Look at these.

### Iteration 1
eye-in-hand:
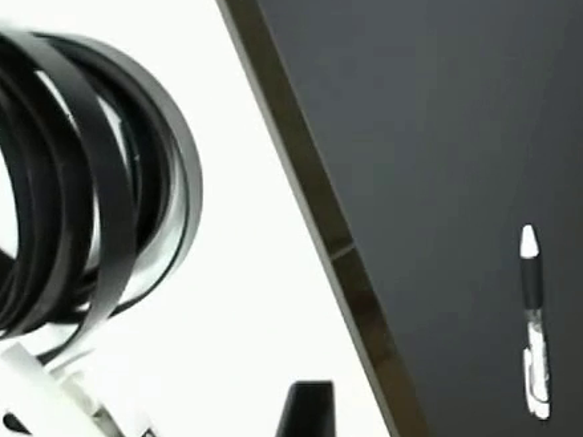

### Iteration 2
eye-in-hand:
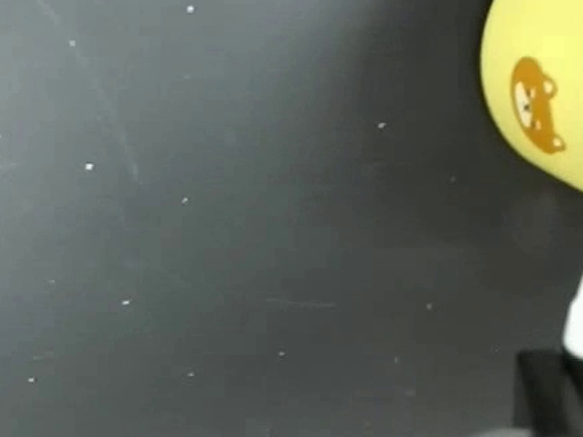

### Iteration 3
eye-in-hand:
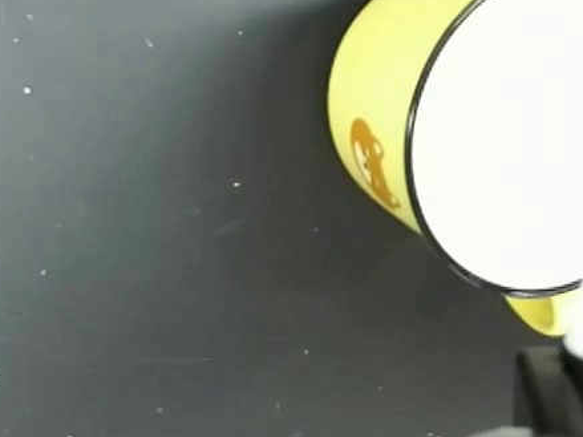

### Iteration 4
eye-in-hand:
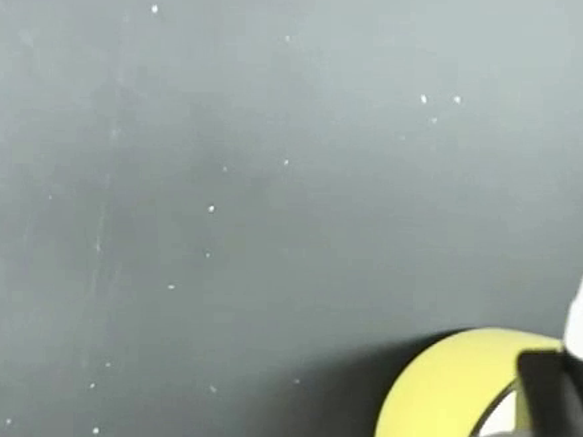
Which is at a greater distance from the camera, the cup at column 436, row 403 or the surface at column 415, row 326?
The surface at column 415, row 326, I'd say.

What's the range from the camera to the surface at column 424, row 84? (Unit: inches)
The depth is 13.7 inches.

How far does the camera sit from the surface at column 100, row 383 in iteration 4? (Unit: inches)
Somewhere near 12.8 inches.

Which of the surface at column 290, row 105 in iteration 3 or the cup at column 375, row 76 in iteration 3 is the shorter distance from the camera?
The closer one is the cup at column 375, row 76 in iteration 3.

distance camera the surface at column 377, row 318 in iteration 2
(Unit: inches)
Its depth is about 13.7 inches.

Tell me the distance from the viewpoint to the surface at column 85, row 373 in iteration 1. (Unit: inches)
Approximately 27.8 inches.

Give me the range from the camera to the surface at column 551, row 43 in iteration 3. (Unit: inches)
The camera is 10.4 inches from the surface at column 551, row 43 in iteration 3.

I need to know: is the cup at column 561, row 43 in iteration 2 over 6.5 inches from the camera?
Yes

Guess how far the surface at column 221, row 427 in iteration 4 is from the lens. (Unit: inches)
13.2 inches from the camera.

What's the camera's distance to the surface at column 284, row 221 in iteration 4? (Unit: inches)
Roughly 13.3 inches from the viewpoint.

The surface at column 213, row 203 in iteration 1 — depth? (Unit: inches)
26.8 inches or so.

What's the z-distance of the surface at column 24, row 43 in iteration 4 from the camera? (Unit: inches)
Approximately 12.5 inches.

